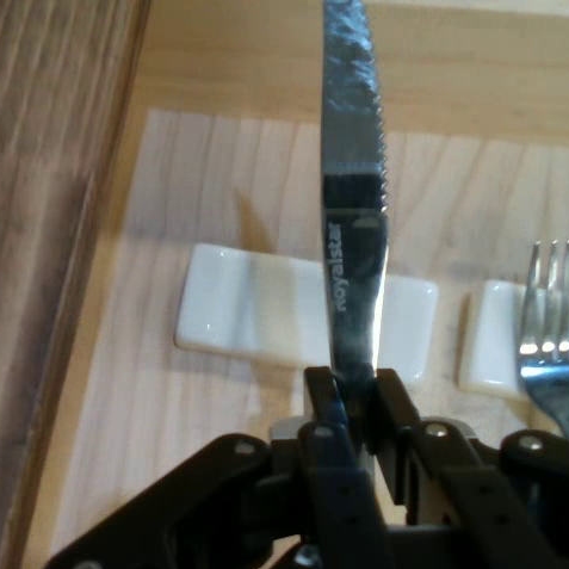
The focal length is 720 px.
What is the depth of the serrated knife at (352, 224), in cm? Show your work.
True size ≈ 1.4 cm
Opposite edges: (323, 225), (387, 224)
Apparent size = √((387 - 323)² + (225 - 224)²) = 64 px
Depth = focal length · true size / apparent size = 720 · 1.4 / 64 = 15.7 cm
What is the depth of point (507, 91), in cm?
29.0
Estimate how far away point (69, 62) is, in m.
0.238
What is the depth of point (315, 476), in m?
0.115
